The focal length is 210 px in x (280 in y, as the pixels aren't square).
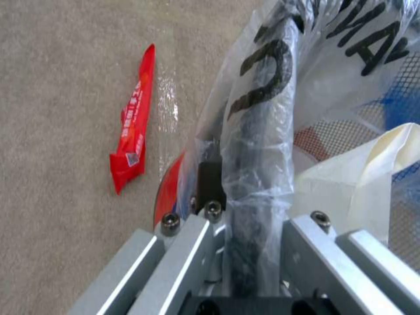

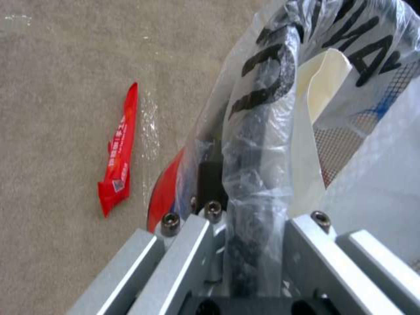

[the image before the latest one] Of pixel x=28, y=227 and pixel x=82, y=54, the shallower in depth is pixel x=28, y=227.
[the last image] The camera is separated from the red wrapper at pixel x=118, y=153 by 17.2 inches.
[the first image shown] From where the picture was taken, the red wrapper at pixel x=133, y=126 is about 15.0 inches away.
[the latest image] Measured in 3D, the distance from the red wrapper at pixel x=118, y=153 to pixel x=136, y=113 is 3.6 inches.
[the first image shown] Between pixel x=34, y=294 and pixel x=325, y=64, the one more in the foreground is pixel x=325, y=64.
